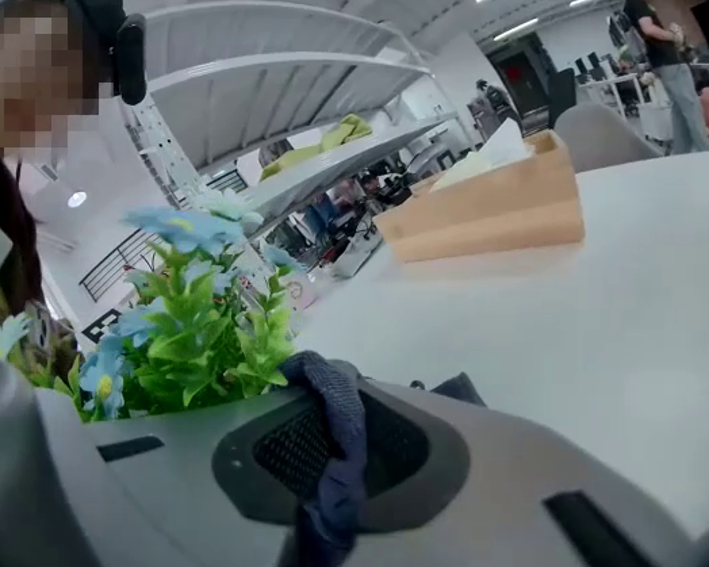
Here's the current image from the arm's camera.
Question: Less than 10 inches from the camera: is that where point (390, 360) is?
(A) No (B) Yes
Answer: (B)

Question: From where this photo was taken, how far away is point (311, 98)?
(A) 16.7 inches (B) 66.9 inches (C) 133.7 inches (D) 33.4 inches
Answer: (D)

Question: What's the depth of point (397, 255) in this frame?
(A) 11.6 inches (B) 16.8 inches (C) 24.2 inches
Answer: (A)

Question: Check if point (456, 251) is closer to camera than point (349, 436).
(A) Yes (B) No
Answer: (B)

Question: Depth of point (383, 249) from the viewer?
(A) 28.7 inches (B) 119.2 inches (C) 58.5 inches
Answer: (A)

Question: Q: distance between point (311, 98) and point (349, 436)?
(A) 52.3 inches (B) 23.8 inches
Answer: (A)

